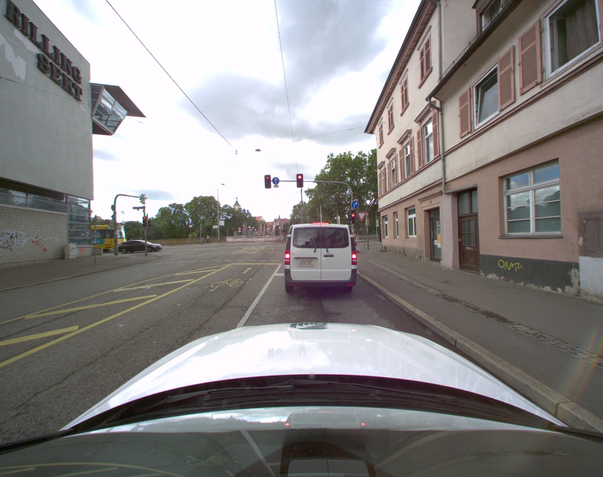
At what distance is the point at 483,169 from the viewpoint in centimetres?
737

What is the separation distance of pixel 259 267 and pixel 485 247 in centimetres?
880

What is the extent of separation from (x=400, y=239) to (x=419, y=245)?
277 centimetres

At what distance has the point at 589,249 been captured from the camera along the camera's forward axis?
15.4ft

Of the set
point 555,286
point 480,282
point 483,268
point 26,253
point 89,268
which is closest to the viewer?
point 555,286

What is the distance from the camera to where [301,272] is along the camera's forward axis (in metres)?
5.58

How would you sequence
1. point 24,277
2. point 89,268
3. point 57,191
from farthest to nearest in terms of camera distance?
point 57,191 > point 89,268 > point 24,277

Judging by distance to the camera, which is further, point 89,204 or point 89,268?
point 89,204

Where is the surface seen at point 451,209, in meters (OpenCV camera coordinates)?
(5.83, -1.10, 9.00)

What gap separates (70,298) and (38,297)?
1.23 meters

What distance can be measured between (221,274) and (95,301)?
13.2 feet

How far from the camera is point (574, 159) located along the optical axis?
4.87 m

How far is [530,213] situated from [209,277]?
33.2 feet

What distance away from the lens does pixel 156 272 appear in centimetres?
978

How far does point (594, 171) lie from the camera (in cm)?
457

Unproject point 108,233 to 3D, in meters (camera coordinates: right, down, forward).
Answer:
(-25.01, -0.39, 28.68)

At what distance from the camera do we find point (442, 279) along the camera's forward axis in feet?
24.2

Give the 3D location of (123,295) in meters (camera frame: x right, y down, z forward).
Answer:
(-4.86, 1.54, 6.00)

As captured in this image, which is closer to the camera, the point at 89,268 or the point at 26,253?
the point at 89,268

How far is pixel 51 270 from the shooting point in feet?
37.9

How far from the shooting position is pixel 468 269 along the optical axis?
857 cm

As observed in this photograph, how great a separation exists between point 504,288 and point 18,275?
1903cm

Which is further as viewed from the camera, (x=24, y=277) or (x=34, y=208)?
(x=34, y=208)
